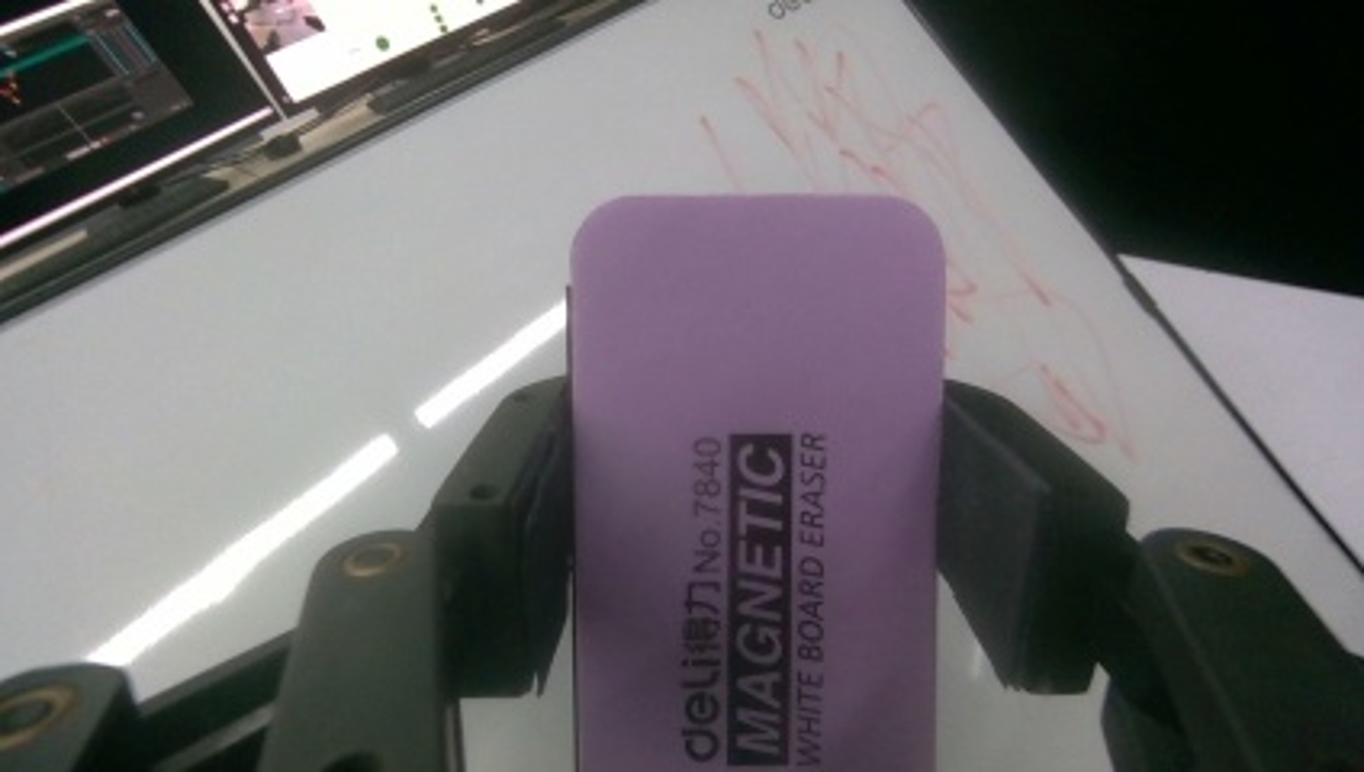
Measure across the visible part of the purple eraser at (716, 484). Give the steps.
Physical span ≈ 4.5 cm
Opposite edges: (577, 484), (934, 484)
Apparent span = 934 - 577 = 357 px
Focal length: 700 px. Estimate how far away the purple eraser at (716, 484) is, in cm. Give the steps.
Depth = focal length * physical span / apparent span = 700 * 4.5 / 357 = 8.8 cm
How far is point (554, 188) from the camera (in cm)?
17.2
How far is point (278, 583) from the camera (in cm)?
13.8
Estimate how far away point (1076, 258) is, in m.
0.21
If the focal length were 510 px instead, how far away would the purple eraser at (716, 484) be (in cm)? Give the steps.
Depth = focal length * physical span / apparent span = 510 * 4.5 / 357 = 6.4 cm
